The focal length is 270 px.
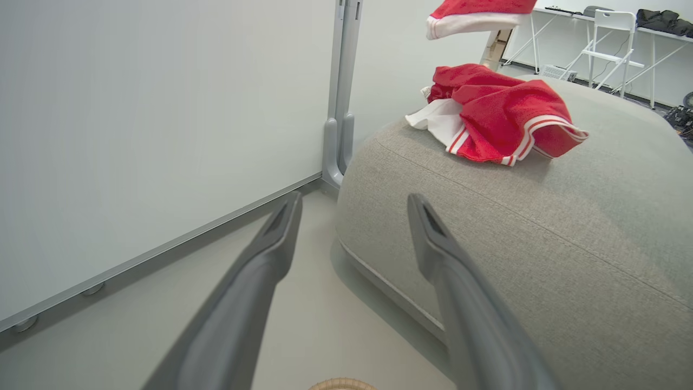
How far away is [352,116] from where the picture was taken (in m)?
0.74

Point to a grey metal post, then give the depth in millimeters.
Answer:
[341, 109], 708 millimeters

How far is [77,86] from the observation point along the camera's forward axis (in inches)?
12.09

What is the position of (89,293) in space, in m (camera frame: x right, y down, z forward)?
(-0.489, 0.205, 0.465)

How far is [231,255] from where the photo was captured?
22.91 inches

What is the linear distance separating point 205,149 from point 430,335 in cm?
55.0

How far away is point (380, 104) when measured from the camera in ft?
2.73

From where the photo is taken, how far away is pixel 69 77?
11.72 inches

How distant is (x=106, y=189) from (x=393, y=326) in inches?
21.39

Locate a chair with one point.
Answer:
[612, 32]

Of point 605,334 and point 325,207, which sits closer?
point 605,334

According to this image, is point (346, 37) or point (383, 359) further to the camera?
point (346, 37)

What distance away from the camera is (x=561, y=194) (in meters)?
0.31

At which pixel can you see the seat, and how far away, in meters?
(462, 195), 0.333 meters

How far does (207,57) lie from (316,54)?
9.29 inches

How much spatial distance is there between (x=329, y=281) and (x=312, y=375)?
0.588 ft

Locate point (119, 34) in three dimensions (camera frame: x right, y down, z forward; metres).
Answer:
(-0.291, -0.192, 0.315)

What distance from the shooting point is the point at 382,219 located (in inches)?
15.91

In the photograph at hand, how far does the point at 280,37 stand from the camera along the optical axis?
485mm
